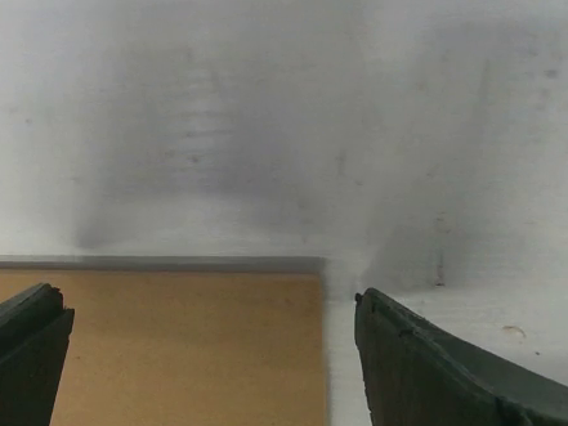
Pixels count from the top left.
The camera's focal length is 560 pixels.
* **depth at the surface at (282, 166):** 13.5 centimetres
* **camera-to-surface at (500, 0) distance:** 11.1 centimetres
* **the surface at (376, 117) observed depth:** 12.6 centimetres
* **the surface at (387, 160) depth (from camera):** 13.1 centimetres
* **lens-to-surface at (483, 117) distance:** 12.4 centimetres
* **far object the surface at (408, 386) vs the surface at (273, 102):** the surface at (273, 102)
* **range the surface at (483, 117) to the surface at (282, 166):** 4.5 centimetres
